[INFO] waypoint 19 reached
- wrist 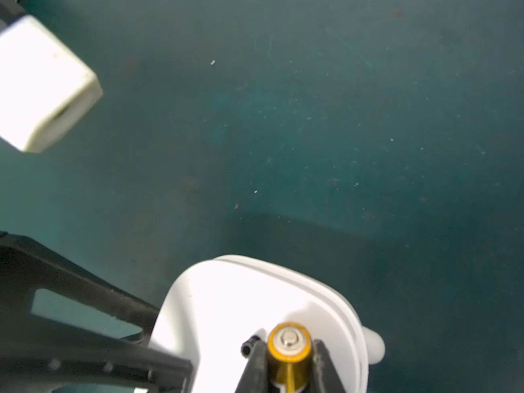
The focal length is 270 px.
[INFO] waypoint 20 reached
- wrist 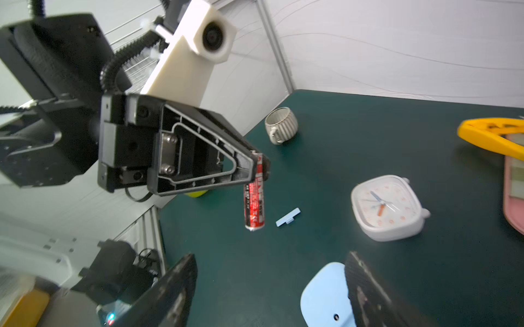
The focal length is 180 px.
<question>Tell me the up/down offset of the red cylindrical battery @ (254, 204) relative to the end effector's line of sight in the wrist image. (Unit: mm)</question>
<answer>up by 6 mm</answer>
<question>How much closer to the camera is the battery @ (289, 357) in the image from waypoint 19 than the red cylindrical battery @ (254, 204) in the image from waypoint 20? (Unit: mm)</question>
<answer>52 mm</answer>
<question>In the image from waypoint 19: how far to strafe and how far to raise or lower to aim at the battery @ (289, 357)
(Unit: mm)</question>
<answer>right by 2 mm, then up by 20 mm</answer>
